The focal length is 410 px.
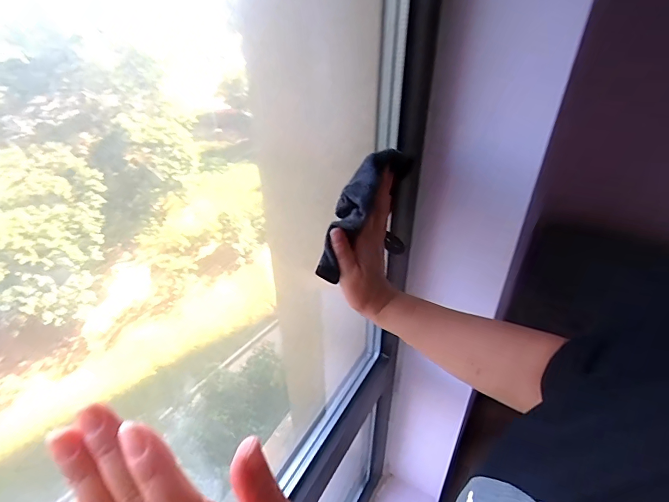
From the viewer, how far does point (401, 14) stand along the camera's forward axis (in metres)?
0.423

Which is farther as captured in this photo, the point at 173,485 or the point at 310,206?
the point at 310,206

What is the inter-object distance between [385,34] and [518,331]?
35.2 centimetres

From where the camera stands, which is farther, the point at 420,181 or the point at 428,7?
the point at 420,181

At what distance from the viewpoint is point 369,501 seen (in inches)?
40.86

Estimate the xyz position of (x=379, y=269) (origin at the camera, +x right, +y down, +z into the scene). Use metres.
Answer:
(0.050, 0.020, 0.455)

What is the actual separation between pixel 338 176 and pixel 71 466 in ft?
1.718

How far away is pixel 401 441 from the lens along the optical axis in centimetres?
102.1

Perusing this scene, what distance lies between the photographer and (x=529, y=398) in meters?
0.413

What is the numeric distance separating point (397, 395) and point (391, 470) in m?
0.233

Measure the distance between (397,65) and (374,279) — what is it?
240mm

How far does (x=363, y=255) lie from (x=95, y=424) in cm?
29.3

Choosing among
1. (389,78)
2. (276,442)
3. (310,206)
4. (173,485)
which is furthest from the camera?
(276,442)

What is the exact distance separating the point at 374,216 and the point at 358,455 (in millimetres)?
874

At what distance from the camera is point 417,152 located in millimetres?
516

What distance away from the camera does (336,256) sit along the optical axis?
42.3cm

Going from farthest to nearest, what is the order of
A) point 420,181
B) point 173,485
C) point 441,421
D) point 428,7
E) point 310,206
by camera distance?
point 441,421 > point 310,206 > point 420,181 > point 428,7 > point 173,485

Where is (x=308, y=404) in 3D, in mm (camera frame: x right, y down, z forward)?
(-78, 454, 1209)

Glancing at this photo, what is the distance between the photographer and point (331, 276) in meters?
0.432

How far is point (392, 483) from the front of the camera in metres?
1.052

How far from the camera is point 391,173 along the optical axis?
18.84 inches

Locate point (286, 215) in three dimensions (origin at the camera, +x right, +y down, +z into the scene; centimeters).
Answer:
(-9.3, -6.9, 80.0)

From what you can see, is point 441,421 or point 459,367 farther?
point 441,421
